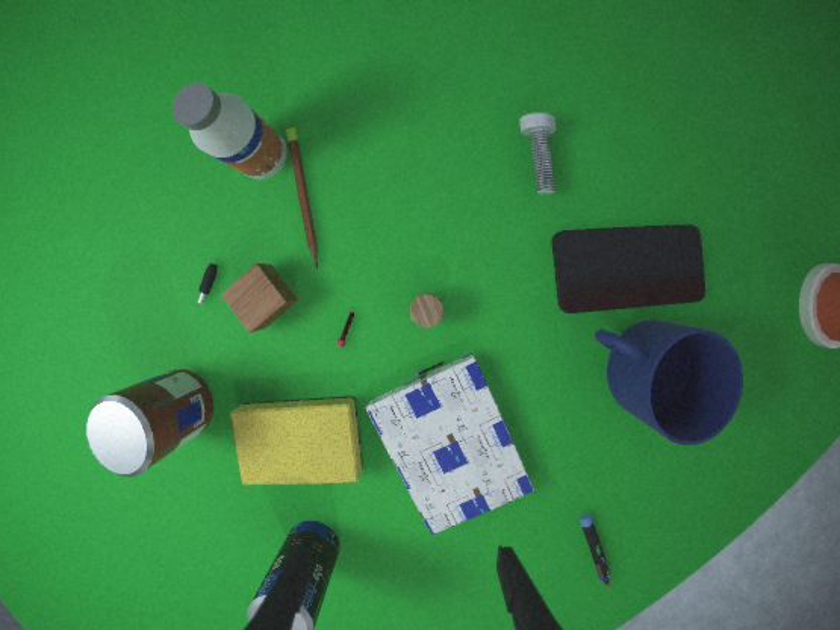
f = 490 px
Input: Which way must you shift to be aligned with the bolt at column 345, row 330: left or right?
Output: left
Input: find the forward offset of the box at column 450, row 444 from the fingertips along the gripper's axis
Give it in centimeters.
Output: 26
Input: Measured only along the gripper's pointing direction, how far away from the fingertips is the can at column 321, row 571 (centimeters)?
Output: 20
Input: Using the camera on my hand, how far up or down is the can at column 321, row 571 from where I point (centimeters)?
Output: down 17
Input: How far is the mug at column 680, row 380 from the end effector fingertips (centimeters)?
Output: 38
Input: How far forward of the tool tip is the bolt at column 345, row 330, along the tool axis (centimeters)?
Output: 29
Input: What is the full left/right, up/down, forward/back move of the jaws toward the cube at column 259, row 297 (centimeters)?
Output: left 12, then up 6, then forward 26
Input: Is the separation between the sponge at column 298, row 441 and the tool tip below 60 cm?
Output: yep
